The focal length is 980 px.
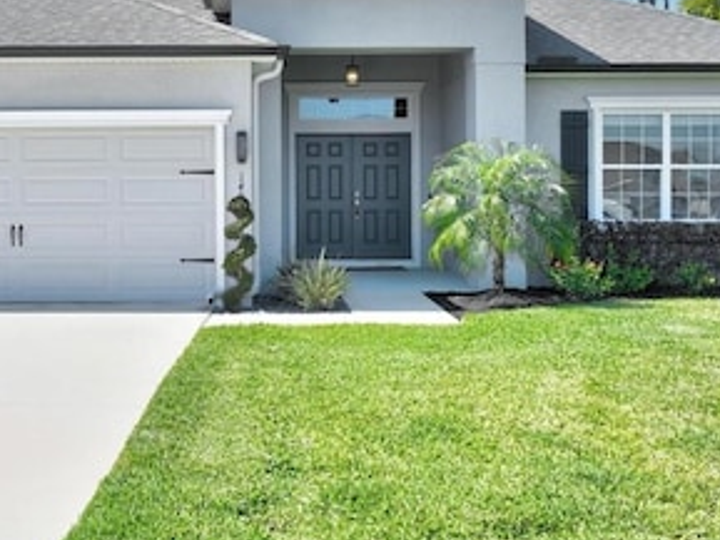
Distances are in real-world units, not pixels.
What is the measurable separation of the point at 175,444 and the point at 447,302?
282 inches

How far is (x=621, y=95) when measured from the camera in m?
15.0

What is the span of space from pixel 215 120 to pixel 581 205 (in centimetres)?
572

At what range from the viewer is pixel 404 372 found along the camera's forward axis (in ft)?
27.8

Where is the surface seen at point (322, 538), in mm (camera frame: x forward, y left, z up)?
(4730, 190, -1240)

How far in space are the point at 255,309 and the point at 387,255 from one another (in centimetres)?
481

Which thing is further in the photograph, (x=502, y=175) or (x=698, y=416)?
(x=502, y=175)

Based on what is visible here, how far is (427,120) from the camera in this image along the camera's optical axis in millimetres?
16363

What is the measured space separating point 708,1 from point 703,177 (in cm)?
1925

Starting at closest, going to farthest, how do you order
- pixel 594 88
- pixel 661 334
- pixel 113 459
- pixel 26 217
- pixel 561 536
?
pixel 561 536
pixel 113 459
pixel 661 334
pixel 26 217
pixel 594 88

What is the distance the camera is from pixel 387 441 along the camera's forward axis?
640 cm

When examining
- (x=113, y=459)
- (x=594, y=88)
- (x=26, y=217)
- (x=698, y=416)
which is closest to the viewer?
(x=113, y=459)

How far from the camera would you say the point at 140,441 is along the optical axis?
624 centimetres

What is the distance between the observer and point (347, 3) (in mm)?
13409

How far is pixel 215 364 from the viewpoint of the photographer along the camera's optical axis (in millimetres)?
8637

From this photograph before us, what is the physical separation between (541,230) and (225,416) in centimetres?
690

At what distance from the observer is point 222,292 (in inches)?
481

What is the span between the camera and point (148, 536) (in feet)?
15.2

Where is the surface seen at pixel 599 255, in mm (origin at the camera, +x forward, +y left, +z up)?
(14085, -3192, 240)

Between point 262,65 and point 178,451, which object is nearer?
point 178,451

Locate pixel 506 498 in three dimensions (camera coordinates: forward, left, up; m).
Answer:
(5.45, -0.74, -1.18)

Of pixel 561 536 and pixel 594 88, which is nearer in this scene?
pixel 561 536

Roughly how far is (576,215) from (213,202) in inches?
213
